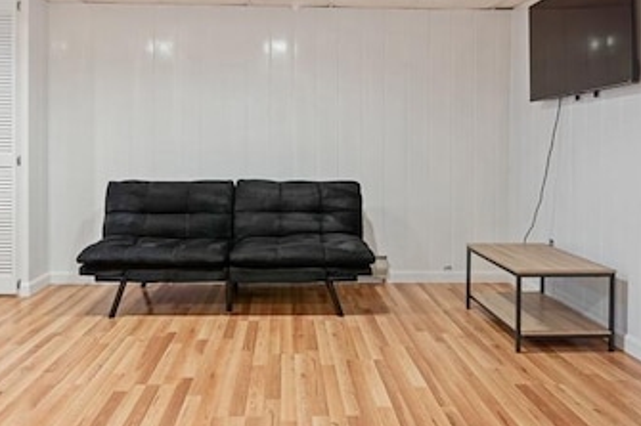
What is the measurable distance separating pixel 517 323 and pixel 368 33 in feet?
8.55

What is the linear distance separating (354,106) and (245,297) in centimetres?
175

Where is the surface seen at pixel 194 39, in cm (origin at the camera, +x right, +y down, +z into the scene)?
(-102, -142, 472)

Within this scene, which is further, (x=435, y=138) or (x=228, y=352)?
(x=435, y=138)

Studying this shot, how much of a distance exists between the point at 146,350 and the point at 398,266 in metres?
2.32

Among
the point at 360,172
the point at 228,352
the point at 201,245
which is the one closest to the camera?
the point at 228,352

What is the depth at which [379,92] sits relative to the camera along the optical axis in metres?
4.84

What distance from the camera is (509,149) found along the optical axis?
16.2ft

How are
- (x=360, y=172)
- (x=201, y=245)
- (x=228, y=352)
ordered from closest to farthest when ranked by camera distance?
(x=228, y=352) → (x=201, y=245) → (x=360, y=172)

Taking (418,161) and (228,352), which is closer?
(228,352)

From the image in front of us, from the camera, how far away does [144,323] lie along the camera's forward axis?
3843 mm

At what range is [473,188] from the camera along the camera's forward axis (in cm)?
496

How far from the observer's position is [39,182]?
4.63 meters

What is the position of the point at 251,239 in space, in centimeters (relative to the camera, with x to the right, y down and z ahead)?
(-50, 18, 433)

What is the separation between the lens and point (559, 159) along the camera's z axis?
4101mm

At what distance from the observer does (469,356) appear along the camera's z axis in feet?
10.8

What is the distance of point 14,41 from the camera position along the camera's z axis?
4296 mm

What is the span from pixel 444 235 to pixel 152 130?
8.35ft

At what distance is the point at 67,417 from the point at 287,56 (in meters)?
3.20

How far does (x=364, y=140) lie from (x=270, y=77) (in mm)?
922

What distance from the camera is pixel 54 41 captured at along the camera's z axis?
469 cm

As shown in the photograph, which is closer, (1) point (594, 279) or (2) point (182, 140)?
(1) point (594, 279)

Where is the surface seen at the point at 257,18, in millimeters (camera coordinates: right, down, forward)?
(-515, -1592, 4734)
